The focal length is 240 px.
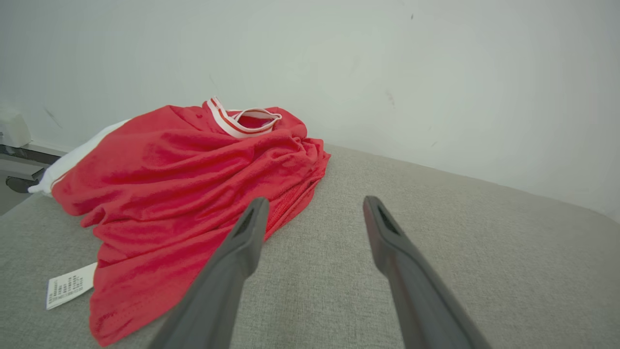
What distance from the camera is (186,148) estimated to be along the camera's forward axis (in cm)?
20.6

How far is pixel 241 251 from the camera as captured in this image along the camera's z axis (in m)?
0.076

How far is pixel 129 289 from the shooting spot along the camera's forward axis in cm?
14.9

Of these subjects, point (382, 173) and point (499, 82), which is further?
point (499, 82)

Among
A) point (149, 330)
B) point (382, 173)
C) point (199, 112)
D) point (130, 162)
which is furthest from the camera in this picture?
point (382, 173)

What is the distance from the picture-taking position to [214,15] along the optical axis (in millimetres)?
471

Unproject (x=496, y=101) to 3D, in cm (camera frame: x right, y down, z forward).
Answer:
(44.1, -16.0, 54.6)

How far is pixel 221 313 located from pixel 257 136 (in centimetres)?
20.8

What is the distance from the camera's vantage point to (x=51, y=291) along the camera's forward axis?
0.149 m

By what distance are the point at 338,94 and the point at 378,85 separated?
0.299 feet

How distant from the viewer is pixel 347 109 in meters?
0.567

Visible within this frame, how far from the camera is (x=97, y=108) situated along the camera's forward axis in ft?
1.949

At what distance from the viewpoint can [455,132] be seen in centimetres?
59.1

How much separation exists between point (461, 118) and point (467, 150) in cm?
9.8

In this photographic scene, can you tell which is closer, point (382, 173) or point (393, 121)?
point (382, 173)

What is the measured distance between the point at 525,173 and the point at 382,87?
498 millimetres

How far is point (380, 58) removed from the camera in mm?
505

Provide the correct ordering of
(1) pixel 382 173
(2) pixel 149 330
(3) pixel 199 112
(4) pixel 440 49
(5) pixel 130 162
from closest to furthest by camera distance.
(2) pixel 149 330
(5) pixel 130 162
(3) pixel 199 112
(1) pixel 382 173
(4) pixel 440 49

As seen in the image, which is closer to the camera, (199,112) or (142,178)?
(142,178)

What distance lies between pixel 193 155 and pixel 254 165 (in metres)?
0.052

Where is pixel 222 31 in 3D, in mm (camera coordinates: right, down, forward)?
(-181, -287, 487)

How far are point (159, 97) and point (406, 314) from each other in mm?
677

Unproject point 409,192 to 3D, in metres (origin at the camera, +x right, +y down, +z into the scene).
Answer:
(0.135, 0.031, 0.320)
